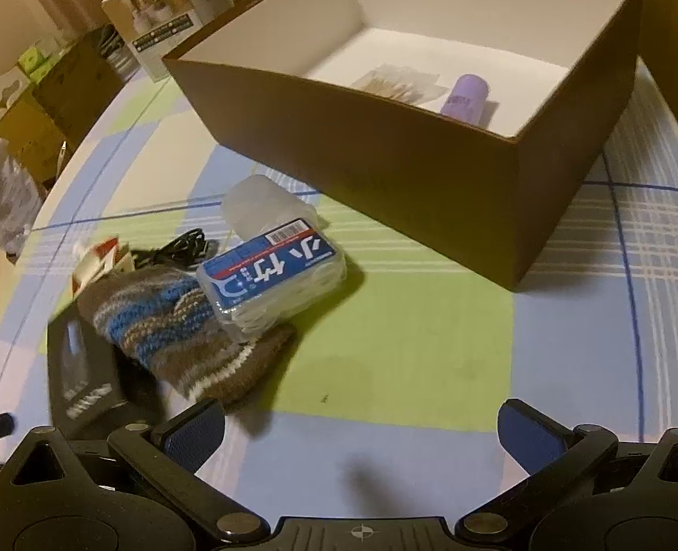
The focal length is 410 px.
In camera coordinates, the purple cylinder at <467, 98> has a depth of 0.298 m.
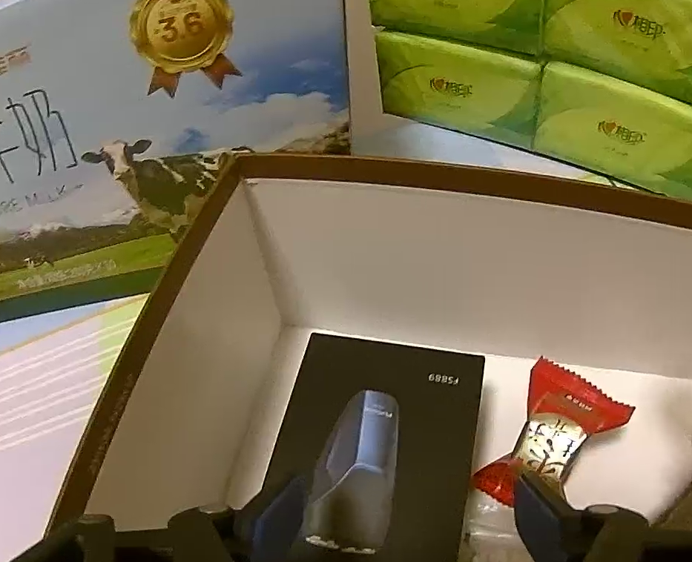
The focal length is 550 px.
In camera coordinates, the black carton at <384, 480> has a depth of 0.198 m.
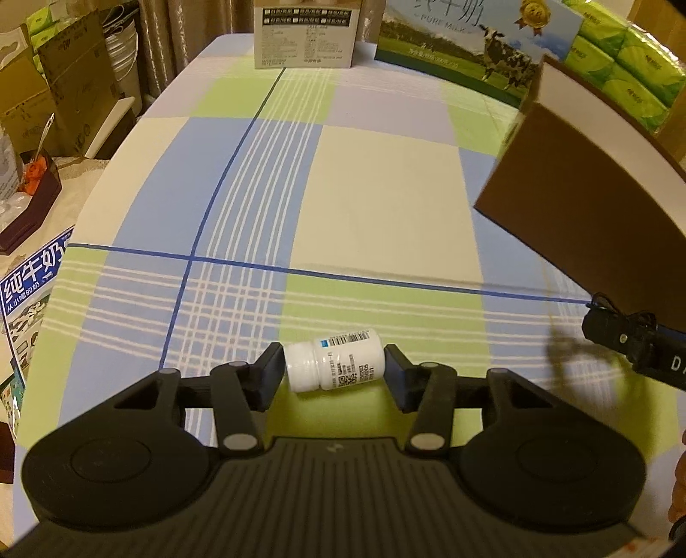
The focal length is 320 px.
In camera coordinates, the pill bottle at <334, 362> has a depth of 0.140 m.
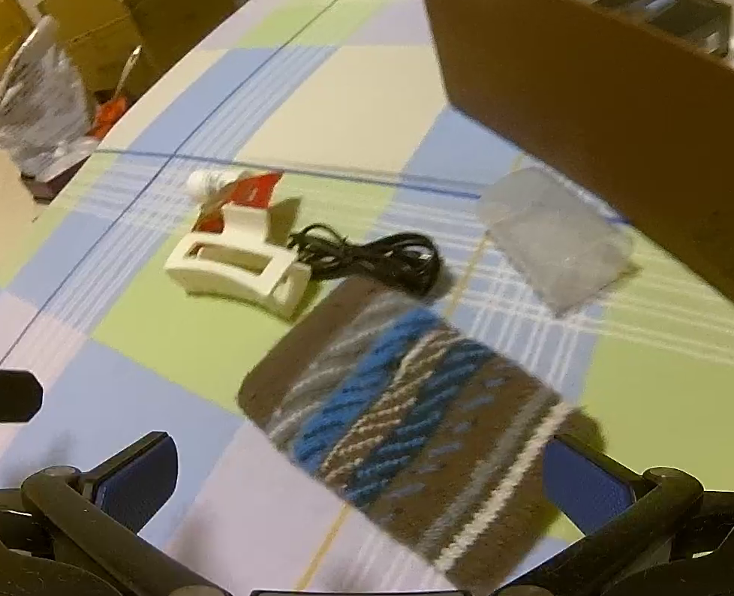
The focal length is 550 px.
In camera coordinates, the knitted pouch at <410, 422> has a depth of 0.223 m.
